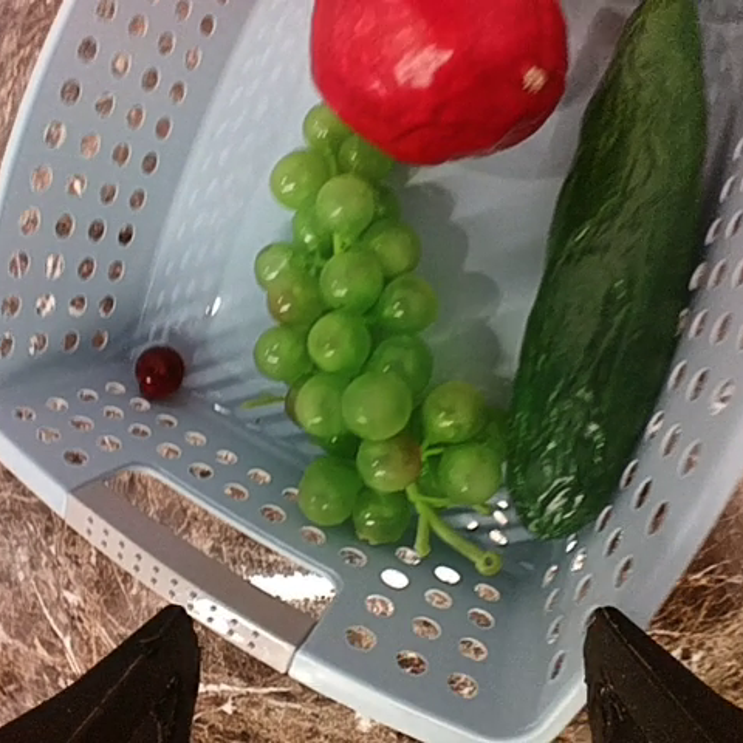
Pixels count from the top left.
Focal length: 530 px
Operator: Moving forward 6.6cm along where it's aimed, does the hand stay short of the small loose red berry?
Robot: Yep
Operator: Moving forward 14cm along where it's aimed, does the hand stay short of the dark green cucumber?
Robot: Nope
Operator: How far is the dark green cucumber laterally from where the fingertips are? (in cm) Roughly is fine. Tell me briefly.
Robot: Roughly 6cm to the right for the dark green cucumber.
Operator: In the end effector frame, what up/down move lines me up with the dark green cucumber? (in cm) Roughly is fine. Answer in a sentence.
Robot: Moving 5cm up aligns it.
Operator: Do we move right or left to line up with the small loose red berry? Tell me briefly.
Robot: Left, no doubt.
